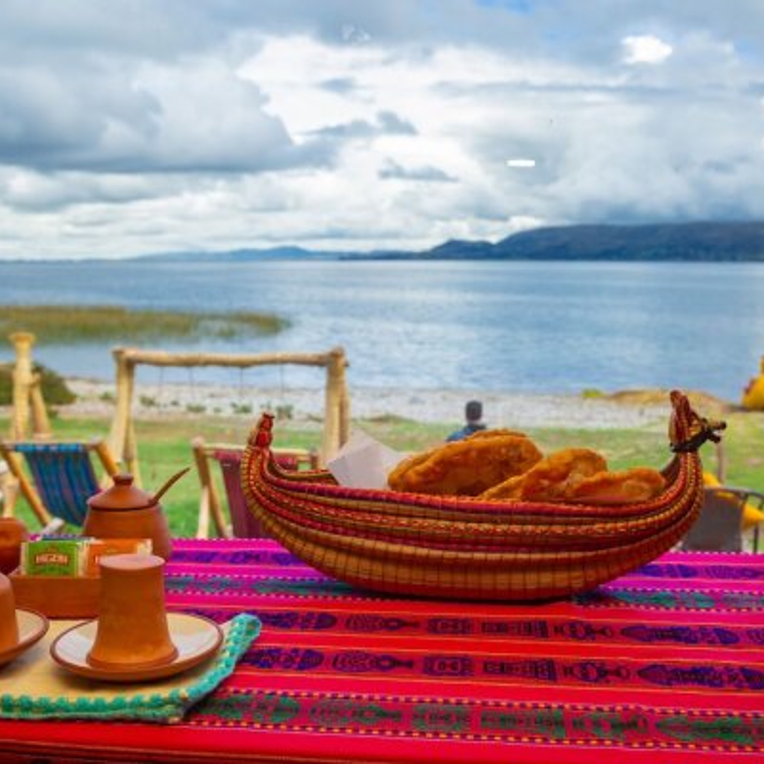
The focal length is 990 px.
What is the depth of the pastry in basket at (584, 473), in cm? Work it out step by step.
Edge pixels: (487, 490), (663, 489)
Real size ≈ 27.5 cm
Apparent size = sqrt((663 - 487)^2 + (490 - 489)^2) = 176 px
Depth = focal length * real size / apparent size = 990 * 27.5 / 176 = 154.7 cm
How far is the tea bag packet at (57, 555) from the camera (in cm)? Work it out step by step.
Edge pixels: (21, 558), (88, 558)
Real size ≈ 10.1 cm
Apparent size = 88 - 21 = 67 px
Depth = focal length * real size / apparent size = 990 * 10.1 / 67 = 149.2 cm
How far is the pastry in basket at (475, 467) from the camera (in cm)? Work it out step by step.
Edge pixels: (390, 489), (534, 443)
Real size ≈ 24.6 cm
Apparent size = sqrt((534 - 390)^2 + (489 - 443)^2) = 151 px
Depth = focal length * real size / apparent size = 990 * 24.6 / 151 = 161.3 cm
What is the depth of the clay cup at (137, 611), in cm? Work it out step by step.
Edge pixels: (131, 553), (131, 669)
Real size ≈ 13.9 cm
Apparent size = 669 - 553 = 116 px
Depth = focal length * real size / apparent size = 990 * 13.9 / 116 = 118.6 cm
